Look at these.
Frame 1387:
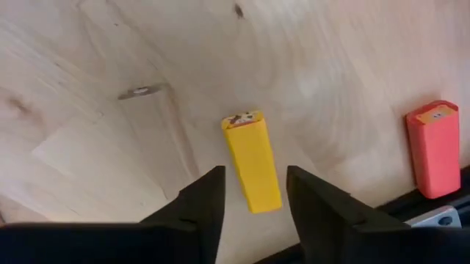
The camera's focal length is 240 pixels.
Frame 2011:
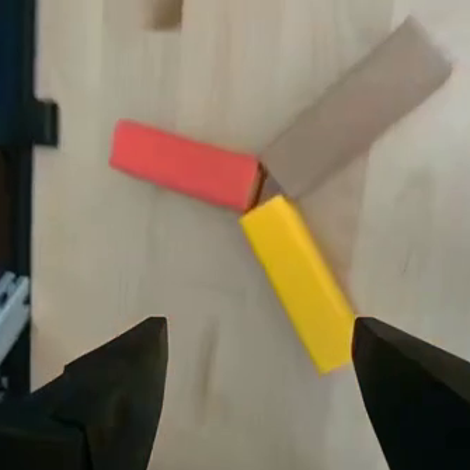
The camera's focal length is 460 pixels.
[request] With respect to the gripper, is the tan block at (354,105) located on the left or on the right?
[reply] Should be right.
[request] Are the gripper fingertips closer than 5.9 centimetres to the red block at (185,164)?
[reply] No.
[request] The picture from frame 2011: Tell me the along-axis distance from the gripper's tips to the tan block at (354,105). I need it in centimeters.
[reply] 8.7 centimetres.
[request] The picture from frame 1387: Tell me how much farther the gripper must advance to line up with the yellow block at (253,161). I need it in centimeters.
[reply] I'd say 2.9 centimetres.
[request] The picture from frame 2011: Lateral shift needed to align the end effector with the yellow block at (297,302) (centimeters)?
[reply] 2.0 centimetres right, approximately.
